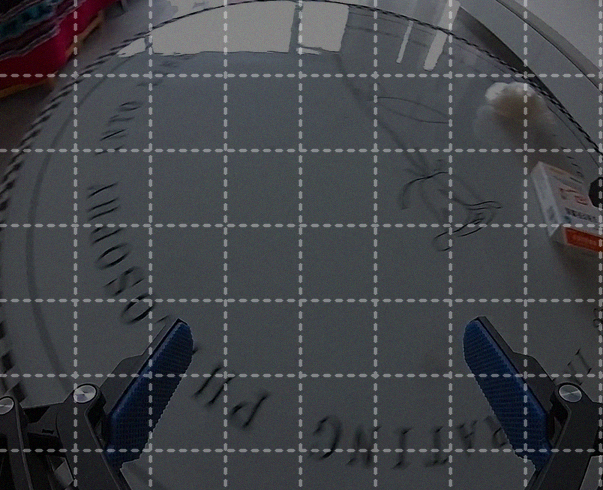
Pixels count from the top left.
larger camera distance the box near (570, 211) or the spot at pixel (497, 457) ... box near (570, 211)
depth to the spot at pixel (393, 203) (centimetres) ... 23.7
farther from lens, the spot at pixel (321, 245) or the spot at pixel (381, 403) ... spot at pixel (321, 245)
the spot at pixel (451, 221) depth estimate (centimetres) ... 23.4
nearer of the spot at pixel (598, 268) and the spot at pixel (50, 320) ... spot at pixel (50, 320)
